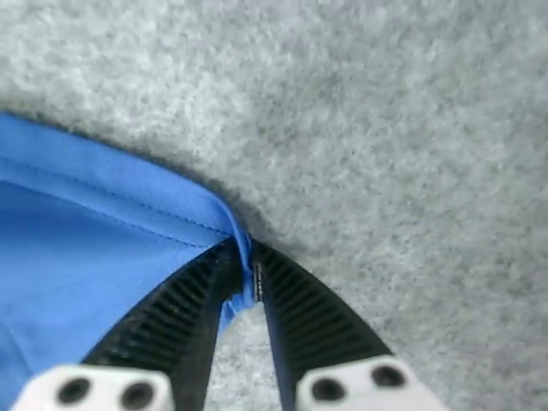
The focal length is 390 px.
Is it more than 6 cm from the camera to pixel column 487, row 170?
Yes
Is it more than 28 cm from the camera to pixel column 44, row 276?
No
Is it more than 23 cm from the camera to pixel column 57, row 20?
No
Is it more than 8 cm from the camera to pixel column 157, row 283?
Yes
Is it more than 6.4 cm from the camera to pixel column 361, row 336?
Yes
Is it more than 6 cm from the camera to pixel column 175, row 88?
Yes
